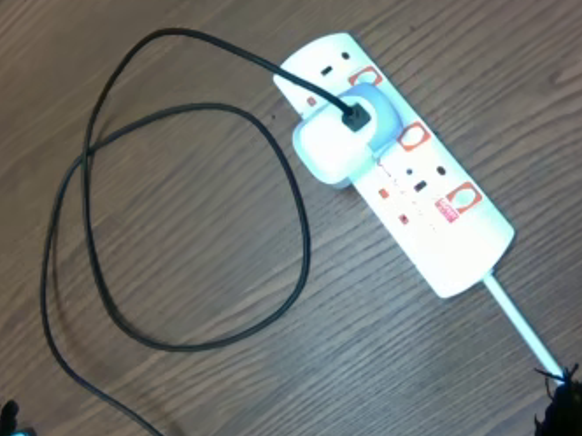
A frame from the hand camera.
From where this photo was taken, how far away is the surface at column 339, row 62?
41.2 cm.

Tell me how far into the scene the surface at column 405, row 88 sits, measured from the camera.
42.3 cm.

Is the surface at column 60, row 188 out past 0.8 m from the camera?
No.

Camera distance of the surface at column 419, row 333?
40.3 cm.

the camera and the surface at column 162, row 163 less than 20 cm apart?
No.

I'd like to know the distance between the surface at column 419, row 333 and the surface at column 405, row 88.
17.8 cm.

